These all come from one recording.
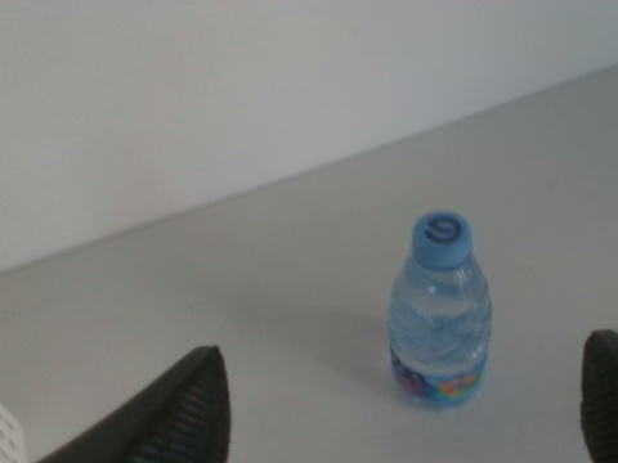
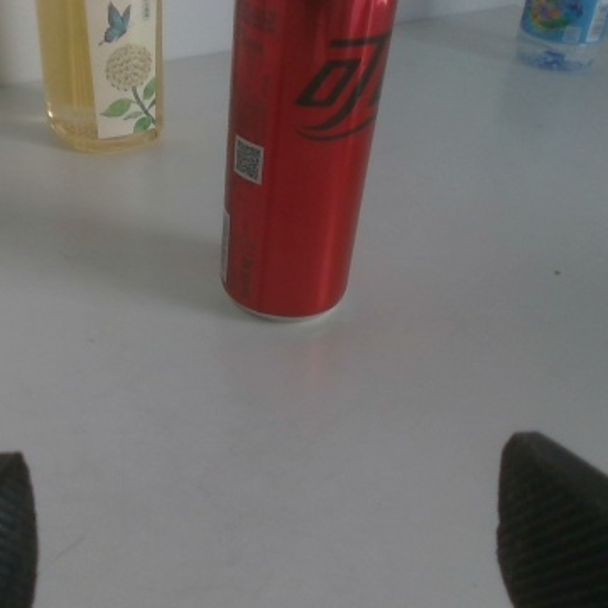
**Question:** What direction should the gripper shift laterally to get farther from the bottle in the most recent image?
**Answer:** right

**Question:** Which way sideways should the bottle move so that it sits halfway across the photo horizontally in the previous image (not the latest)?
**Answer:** left

